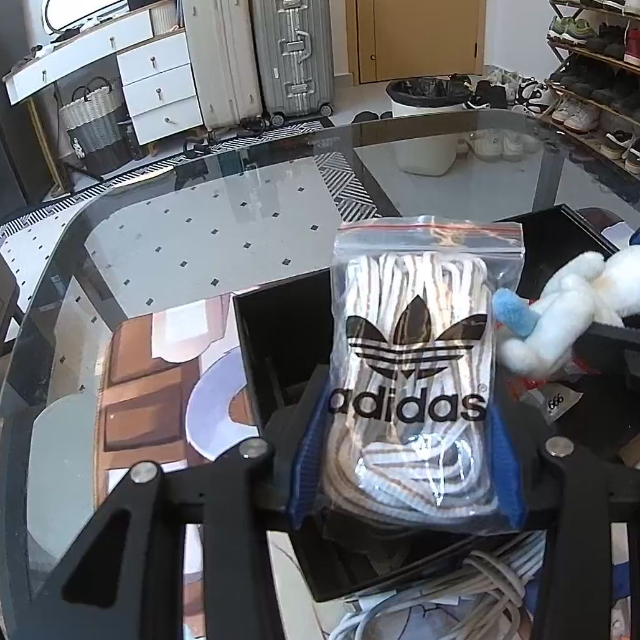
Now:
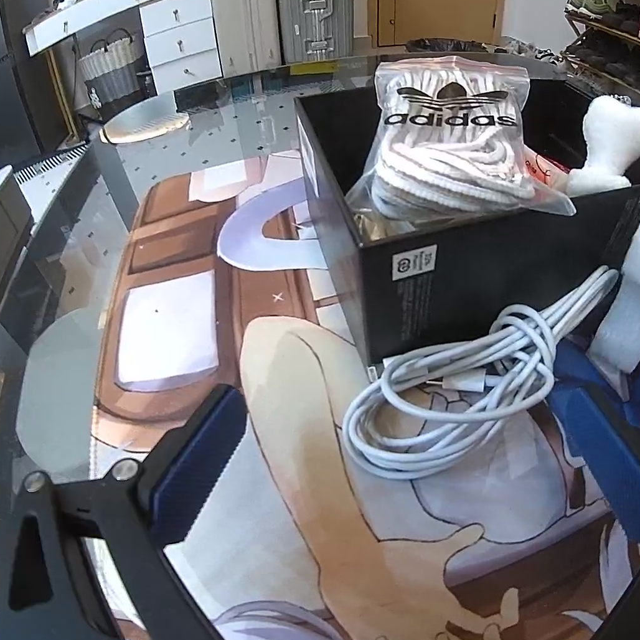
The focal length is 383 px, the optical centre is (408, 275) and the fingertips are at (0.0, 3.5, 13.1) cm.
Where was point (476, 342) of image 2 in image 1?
[440, 579]
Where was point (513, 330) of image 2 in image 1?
[479, 572]
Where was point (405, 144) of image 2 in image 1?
[350, 454]
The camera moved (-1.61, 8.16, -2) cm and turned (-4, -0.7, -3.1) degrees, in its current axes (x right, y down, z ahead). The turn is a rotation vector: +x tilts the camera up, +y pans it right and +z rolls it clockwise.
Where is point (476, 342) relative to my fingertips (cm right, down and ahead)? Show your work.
Same point in image 1: (440, 579)
Lens distortion: too large to triangulate
Estimated depth ≈ 12.8 cm
Right of the camera = (x - centre x) · depth / focal length = (476 - 408) · 12.8 / 383 = 2.3 cm
Down from the camera = (y - centre y) · depth / focal length = (342 - 275) · 12.8 / 383 = 2.2 cm
Offset = (right, down, depth) - fingertips = (2.3, 2.2, 12.8) - (0.0, 3.5, 13.1) = (2.3, -1.3, -0.3) cm
Between the fingers? maybe
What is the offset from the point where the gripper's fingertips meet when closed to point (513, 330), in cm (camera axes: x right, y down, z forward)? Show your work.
Same point in image 1: (479, 572)
Lens distortion: too large to triangulate
Estimated depth ≈ 12.8 cm
Right of the camera = (x - centre x) · depth / focal length = (513 - 408) · 12.8 / 383 = 3.5 cm
Down from the camera = (y - centre y) · depth / focal length = (330 - 275) · 12.8 / 383 = 1.8 cm
Offset = (right, down, depth) - fingertips = (3.5, 1.8, 12.8) - (0.0, 3.5, 13.1) = (3.5, -1.7, -0.3) cm
Between the fingers? maybe
